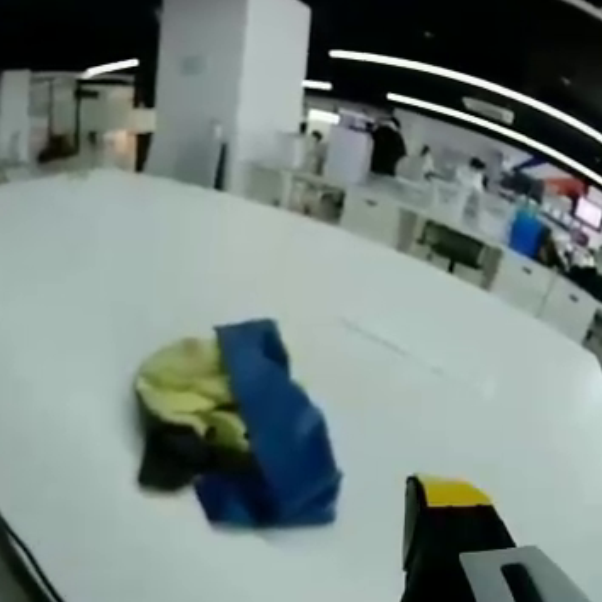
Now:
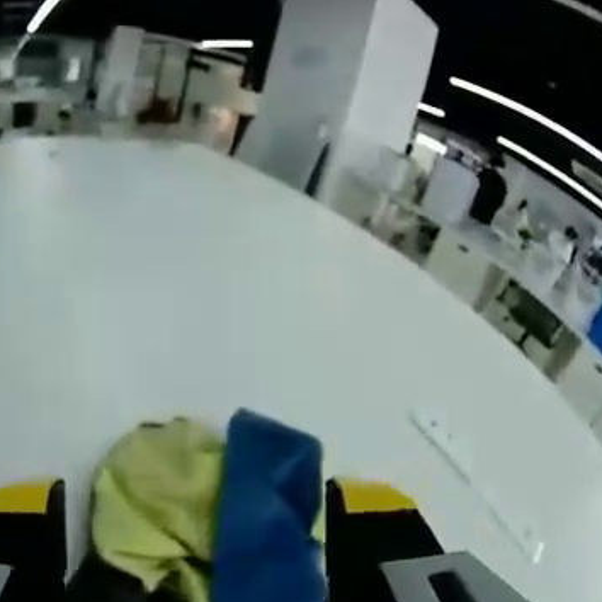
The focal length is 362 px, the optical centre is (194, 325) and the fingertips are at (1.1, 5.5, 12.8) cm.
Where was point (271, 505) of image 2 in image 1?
[259, 359]
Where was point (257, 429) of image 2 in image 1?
[231, 326]
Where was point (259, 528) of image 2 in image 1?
[257, 372]
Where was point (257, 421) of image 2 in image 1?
[229, 325]
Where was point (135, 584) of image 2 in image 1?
[191, 432]
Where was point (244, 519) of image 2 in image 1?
[244, 367]
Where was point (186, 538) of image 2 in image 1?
[212, 393]
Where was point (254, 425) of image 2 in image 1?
[228, 326]
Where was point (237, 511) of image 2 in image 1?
[238, 363]
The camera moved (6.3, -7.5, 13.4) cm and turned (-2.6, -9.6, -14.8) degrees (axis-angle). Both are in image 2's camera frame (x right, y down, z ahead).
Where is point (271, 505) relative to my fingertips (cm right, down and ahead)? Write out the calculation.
In image 1: (259, 359)
Lens distortion: too large to triangulate
Depth ~ 20.2 cm
Right of the camera ~ 4.8 cm
Down from the camera ~ 11.2 cm
Offset = (right, down, depth) - fingertips = (4.8, 11.2, 20.2) - (1.1, 5.5, 12.8) = (3.7, 5.7, 7.4) cm
Between the fingers? no
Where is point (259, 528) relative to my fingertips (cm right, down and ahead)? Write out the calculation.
In image 1: (257, 372)
Lens distortion: too large to triangulate
Depth ~ 19.2 cm
Right of the camera ~ 3.9 cm
Down from the camera ~ 12.3 cm
Offset = (right, down, depth) - fingertips = (3.9, 12.3, 19.2) - (1.1, 5.5, 12.8) = (2.8, 6.8, 6.4) cm
Between the fingers? no
